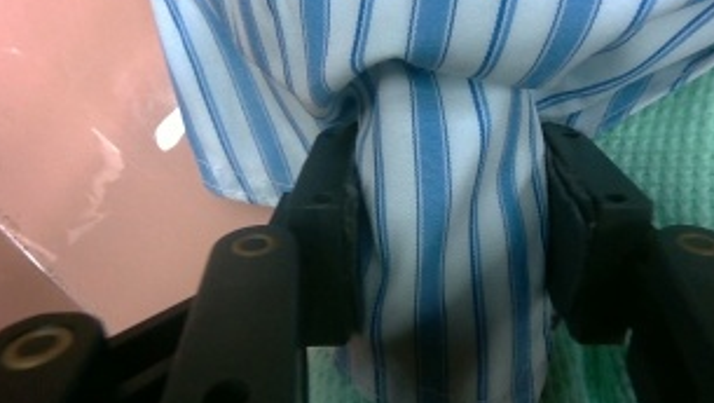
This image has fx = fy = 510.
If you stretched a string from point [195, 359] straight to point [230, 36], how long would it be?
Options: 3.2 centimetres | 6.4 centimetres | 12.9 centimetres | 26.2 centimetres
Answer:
6.4 centimetres
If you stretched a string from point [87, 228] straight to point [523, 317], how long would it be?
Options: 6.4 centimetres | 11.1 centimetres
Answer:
11.1 centimetres
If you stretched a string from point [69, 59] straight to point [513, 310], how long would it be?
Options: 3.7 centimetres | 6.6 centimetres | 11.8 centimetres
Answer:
11.8 centimetres
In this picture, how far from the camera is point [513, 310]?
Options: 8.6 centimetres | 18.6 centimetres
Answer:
8.6 centimetres
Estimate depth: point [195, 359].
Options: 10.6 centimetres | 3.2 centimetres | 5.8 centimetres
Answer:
5.8 centimetres
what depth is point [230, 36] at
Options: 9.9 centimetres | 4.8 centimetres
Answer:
9.9 centimetres
